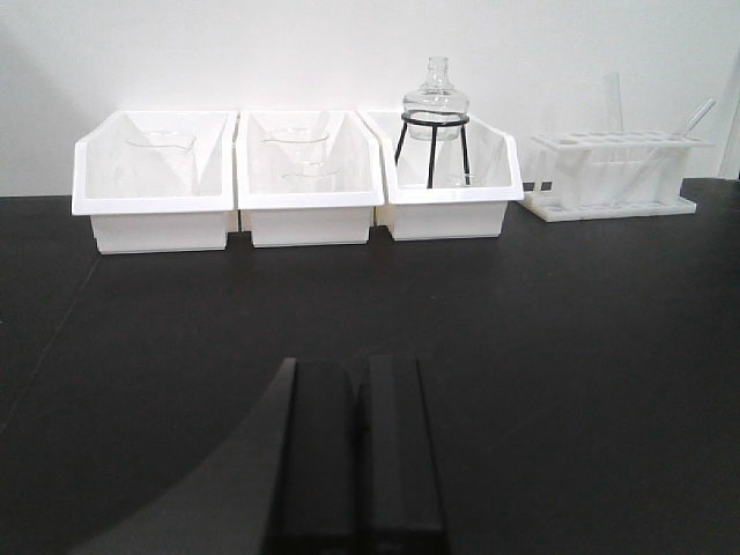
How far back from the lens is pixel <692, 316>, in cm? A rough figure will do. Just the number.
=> 51
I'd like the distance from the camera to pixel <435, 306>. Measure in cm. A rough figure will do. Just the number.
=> 52
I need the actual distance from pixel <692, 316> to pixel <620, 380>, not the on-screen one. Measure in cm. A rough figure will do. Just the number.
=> 14
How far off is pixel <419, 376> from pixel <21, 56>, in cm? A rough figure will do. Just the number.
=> 79
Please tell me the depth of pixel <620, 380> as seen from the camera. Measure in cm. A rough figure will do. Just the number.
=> 42
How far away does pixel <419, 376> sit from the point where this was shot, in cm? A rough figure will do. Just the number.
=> 11
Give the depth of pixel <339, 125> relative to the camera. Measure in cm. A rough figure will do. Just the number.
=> 78
